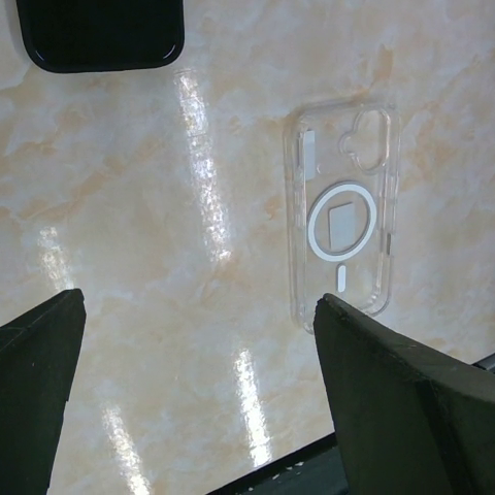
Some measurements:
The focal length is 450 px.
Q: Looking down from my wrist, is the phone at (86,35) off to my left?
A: Yes
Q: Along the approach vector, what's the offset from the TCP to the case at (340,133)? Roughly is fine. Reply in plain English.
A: Along the tool axis, the case at (340,133) sits beyond the tool tip by 0.16 m.
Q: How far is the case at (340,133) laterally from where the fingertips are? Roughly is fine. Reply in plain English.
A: The sideways correction needed to align the end effector with the case at (340,133) is 0.09 m right.
